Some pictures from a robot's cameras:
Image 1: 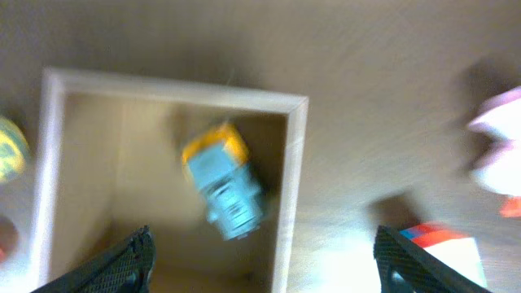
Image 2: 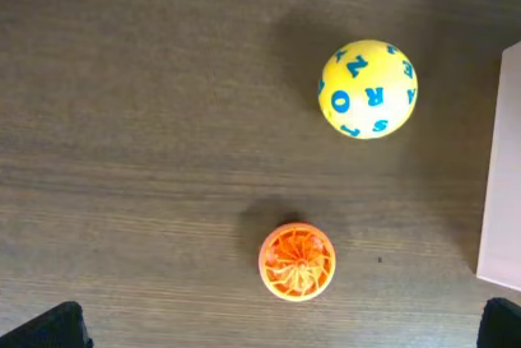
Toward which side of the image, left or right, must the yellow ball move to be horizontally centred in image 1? right
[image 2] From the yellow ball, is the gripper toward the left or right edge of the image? left
